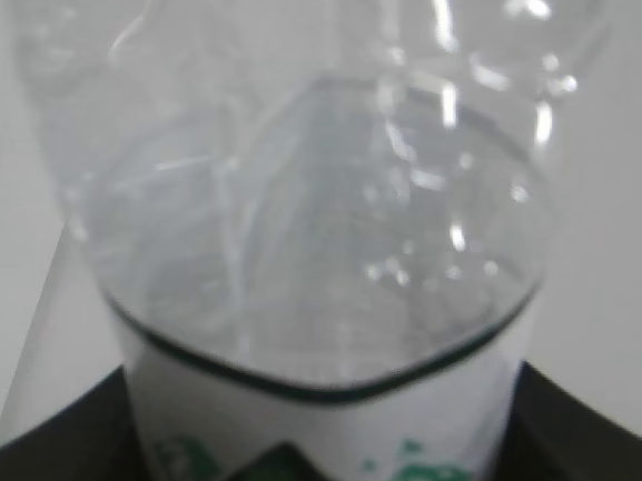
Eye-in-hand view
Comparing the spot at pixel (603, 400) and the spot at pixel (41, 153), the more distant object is the spot at pixel (41, 153).
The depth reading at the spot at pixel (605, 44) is 18.2 in.
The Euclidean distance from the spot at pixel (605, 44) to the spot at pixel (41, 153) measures 20.3 in.
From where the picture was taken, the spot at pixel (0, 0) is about 17.7 in away.
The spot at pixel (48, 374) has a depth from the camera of 19.7 in.
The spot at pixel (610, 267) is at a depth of 16.7 in.
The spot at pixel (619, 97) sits 17.6 in from the camera.
